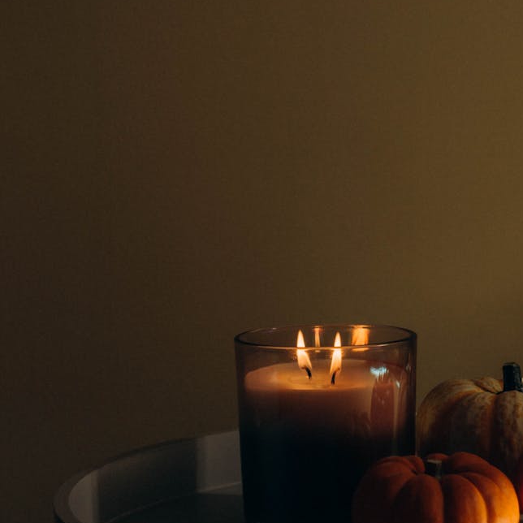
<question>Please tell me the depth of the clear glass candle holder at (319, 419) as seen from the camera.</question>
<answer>776 millimeters</answer>
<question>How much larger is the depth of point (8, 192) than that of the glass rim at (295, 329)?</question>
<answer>195 millimeters</answer>
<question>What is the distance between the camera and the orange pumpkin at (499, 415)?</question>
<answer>837 millimeters</answer>
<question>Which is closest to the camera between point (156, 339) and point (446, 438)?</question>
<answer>point (446, 438)</answer>
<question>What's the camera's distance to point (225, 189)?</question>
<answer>1098 millimeters</answer>
